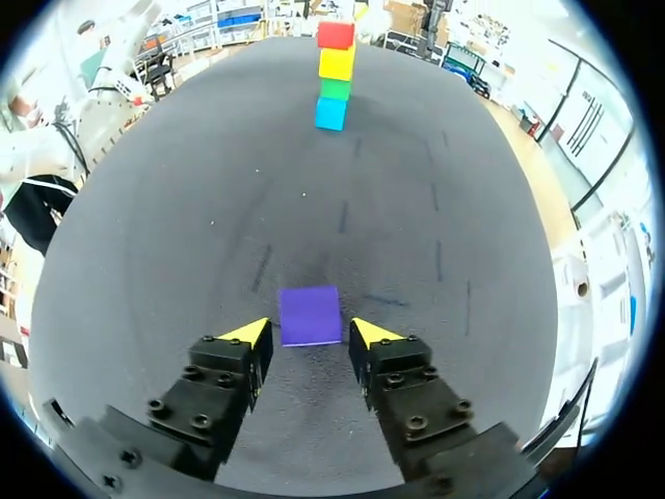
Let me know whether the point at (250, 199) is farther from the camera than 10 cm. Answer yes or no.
yes
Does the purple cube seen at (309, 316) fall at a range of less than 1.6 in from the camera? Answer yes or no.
no
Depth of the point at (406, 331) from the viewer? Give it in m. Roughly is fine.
0.13 m
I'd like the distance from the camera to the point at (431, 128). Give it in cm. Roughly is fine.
25 cm
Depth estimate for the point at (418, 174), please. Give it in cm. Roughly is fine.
20 cm
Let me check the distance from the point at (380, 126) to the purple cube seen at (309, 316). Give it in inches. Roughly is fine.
9 in
